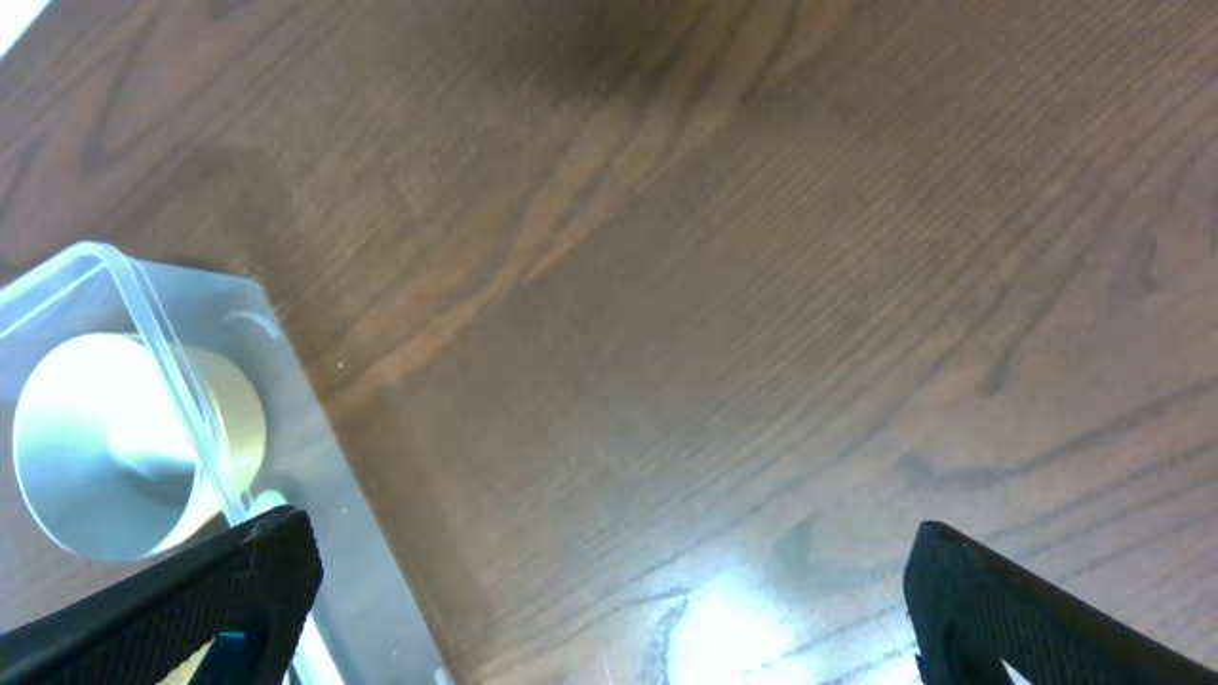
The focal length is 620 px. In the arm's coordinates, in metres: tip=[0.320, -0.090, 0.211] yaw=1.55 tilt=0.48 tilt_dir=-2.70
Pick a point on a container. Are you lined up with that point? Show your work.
Container: pixel (96, 292)
Where the gripper would land: (703, 407)
Offset right in the image ≈ -0.293 m
Offset up in the image ≈ 0.056 m
Image right, in the arm's axes = (cos(yaw), sin(yaw)) = (cos(1.55), sin(1.55)) = (0.021, 1.000)
Image up, in the arm's axes = (-sin(yaw), cos(yaw)) = (-1.000, 0.021)
Move = offset right × image right + offset up × image up = -0.293 × (0.021, 1.000) + 0.056 × (-1.000, 0.021) = (-0.062, -0.292) m
Target = tip + move = (0.320, -0.090) + (-0.062, -0.292) = (0.258, -0.382) m
Length of the move = √((-0.062)² + (-0.292)²) = 0.299 m
Lined up (within 0.02 m)? 0.299 ≥ 0.02, so no
